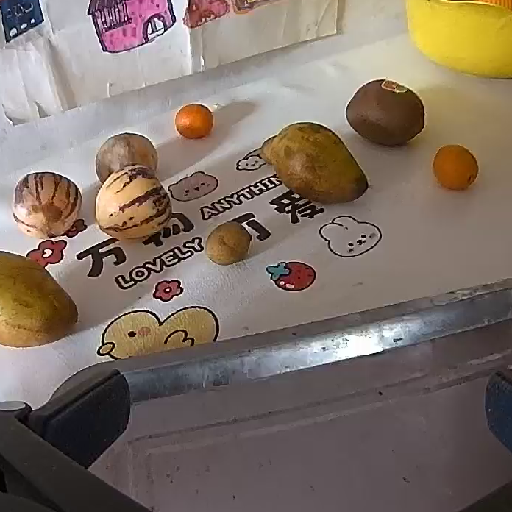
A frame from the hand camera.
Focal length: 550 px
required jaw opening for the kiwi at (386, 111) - 6.3 centimetres
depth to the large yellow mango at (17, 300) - 27.7 centimetres
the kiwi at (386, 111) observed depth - 43.5 centimetres
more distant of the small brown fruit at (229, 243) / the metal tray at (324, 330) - The small brown fruit
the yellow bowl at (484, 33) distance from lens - 49.5 centimetres
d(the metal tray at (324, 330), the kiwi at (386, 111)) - 21.5 centimetres
